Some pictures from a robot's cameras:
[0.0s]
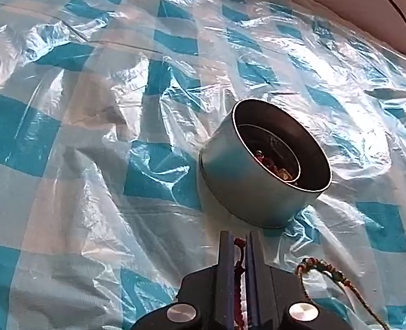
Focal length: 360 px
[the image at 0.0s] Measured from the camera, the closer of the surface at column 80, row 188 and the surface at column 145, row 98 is the surface at column 80, row 188.
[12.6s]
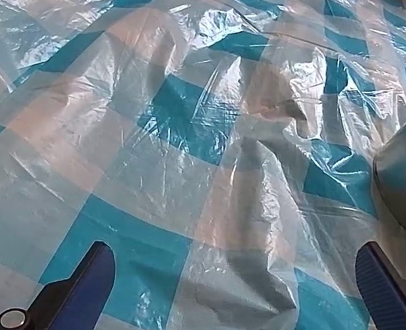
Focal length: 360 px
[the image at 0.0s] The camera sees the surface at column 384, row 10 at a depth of 82.4 centimetres.
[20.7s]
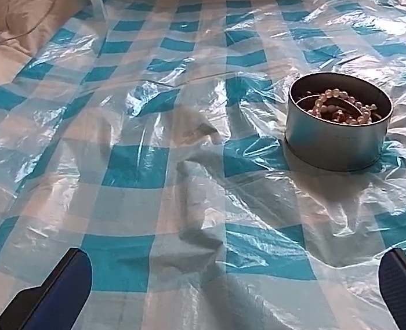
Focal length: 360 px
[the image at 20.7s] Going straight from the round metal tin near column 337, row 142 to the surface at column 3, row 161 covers 30.5 centimetres.
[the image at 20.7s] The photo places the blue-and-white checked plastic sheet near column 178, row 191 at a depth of 29.6 centimetres.
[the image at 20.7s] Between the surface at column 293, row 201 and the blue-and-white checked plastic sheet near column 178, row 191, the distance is 9.5 centimetres.
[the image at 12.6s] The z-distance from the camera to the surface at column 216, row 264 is 16.8 centimetres.
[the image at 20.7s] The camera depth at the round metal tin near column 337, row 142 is 28.3 centimetres.
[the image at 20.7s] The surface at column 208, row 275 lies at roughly 21.1 centimetres from the camera.
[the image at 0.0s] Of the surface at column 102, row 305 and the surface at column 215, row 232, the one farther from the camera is the surface at column 215, row 232.
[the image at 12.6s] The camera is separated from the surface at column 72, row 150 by 18.0 centimetres.
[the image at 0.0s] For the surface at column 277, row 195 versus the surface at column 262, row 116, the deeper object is the surface at column 262, row 116.
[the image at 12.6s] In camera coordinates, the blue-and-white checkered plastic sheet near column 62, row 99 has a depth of 18.9 centimetres.
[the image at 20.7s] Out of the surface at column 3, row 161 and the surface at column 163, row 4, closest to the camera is the surface at column 3, row 161.
